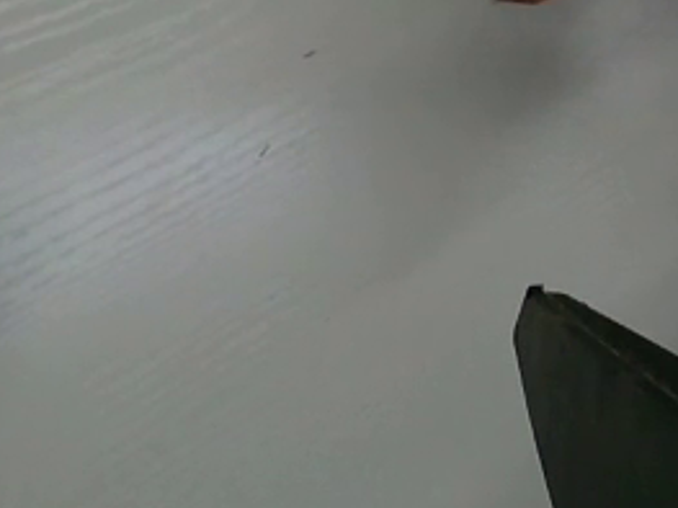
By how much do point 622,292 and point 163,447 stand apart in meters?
0.21

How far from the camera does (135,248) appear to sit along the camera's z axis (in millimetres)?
243

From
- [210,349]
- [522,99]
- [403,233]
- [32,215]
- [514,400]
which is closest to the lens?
[32,215]

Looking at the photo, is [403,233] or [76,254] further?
[403,233]

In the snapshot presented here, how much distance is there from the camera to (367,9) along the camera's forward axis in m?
0.27

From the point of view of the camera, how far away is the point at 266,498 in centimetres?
29.7

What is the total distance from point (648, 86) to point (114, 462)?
23.4 cm

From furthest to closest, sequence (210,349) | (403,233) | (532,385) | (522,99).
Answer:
(522,99) → (403,233) → (210,349) → (532,385)

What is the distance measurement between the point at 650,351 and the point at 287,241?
0.538 ft

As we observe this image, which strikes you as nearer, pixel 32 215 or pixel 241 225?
pixel 32 215

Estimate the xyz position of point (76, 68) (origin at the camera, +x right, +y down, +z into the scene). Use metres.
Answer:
(-0.058, -0.041, 0.219)

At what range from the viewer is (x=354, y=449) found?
1.041ft

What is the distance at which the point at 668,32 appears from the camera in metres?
0.37

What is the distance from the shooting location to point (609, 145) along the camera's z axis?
14.40 inches

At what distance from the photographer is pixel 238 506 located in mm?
290

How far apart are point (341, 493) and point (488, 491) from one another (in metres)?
0.08

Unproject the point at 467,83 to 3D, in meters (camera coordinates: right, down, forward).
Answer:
(0.039, -0.051, 0.306)

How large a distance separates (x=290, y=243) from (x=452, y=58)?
0.08 meters

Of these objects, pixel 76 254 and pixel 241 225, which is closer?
pixel 76 254

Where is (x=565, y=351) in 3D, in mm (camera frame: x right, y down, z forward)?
(29, 13, 135)

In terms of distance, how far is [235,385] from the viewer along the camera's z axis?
277mm

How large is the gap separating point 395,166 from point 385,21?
0.139 ft

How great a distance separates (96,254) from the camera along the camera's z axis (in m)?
0.24
